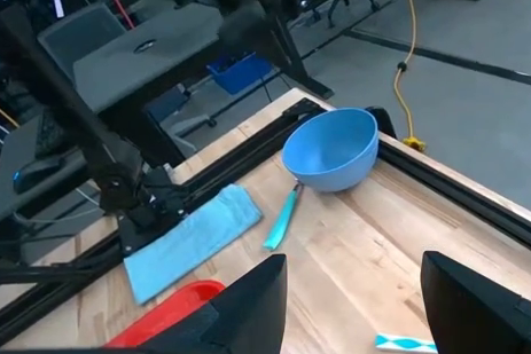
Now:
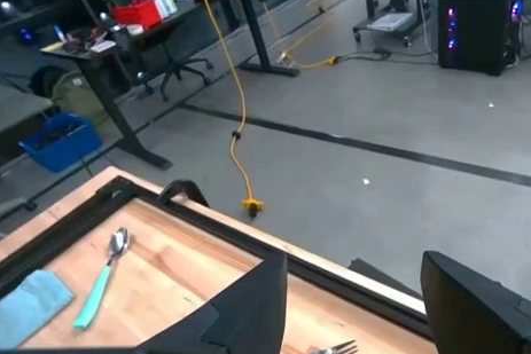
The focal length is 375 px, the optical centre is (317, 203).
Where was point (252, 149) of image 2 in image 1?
[418, 83]
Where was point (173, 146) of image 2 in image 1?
[336, 74]
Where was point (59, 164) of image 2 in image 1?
[235, 86]
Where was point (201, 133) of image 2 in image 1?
[364, 63]
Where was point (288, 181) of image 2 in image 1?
[456, 122]
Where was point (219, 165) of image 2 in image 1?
[381, 98]
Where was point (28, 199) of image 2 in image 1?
[210, 117]
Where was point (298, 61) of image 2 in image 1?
out of view
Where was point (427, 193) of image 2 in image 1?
out of view
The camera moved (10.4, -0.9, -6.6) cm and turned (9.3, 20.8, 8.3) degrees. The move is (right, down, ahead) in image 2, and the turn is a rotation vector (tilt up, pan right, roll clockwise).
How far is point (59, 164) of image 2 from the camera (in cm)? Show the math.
Match in image 1: (235, 86)
Lens distortion: small
With the camera's turn undone = (235, 86) rotated by (-9.3, -20.8, -8.3) degrees = (64, 162)
Disparity in x = 64 - 59 = 5 px, too small to triangulate
Depth: about 274.7 cm
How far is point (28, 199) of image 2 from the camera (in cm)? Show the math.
Match in image 1: (210, 117)
Lens distortion: small
With the camera's turn undone = (210, 117) rotated by (-9.3, -20.8, -8.3) degrees = (33, 199)
Disparity in x = 33 - 28 = 5 px, too small to triangulate
Depth: about 251.1 cm
